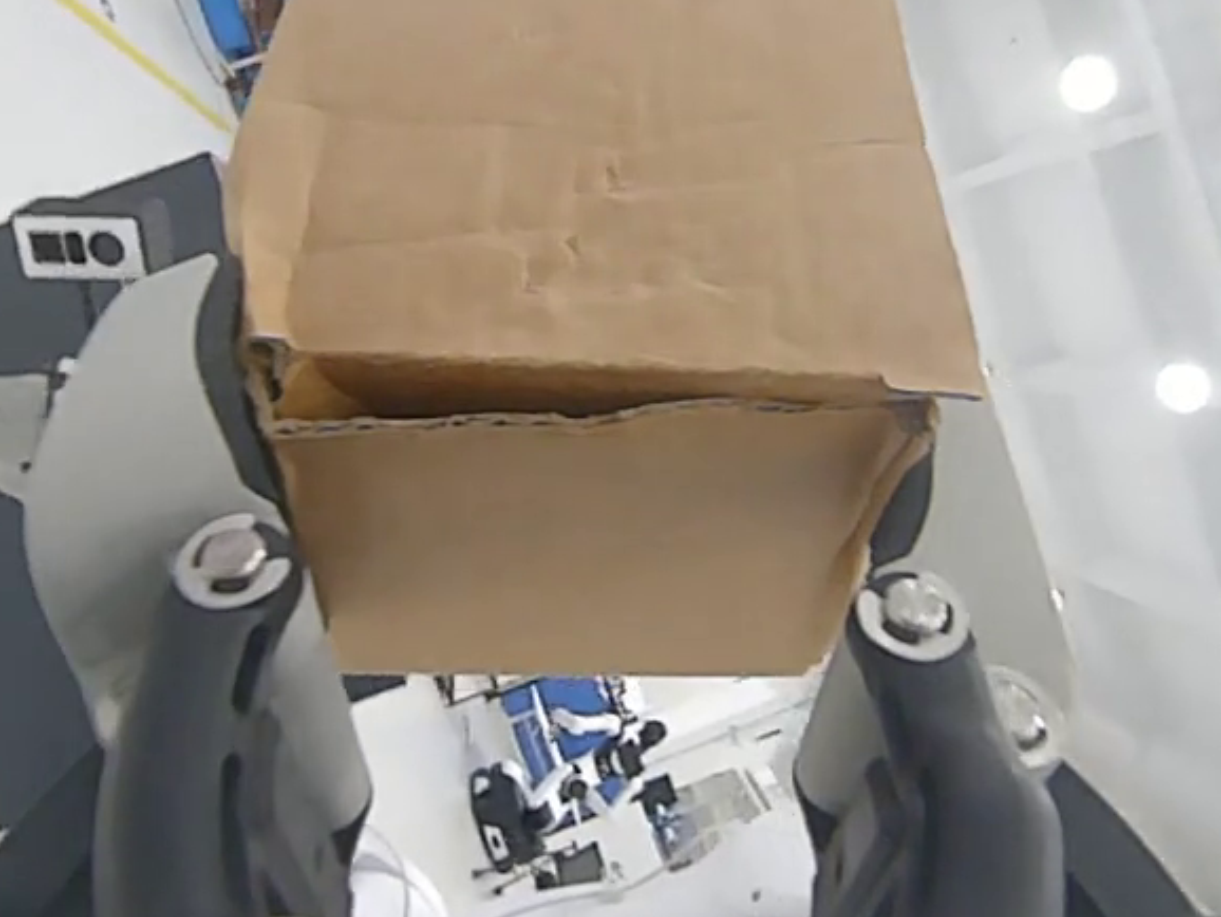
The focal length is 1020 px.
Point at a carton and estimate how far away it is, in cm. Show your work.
Pixel: (586, 182)
Edges: (242, 290), (967, 297)
Size in the image = √((967 − 242)² + (297 − 290)²) = 725 px
Actual size ≈ 7.2 cm
Distance = focal length × actual size ÷ size in the image = 1020 × 7.2 ÷ 725 = 10.1 cm
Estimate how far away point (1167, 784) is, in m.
7.423
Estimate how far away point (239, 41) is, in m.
7.251
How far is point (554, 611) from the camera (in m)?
0.130
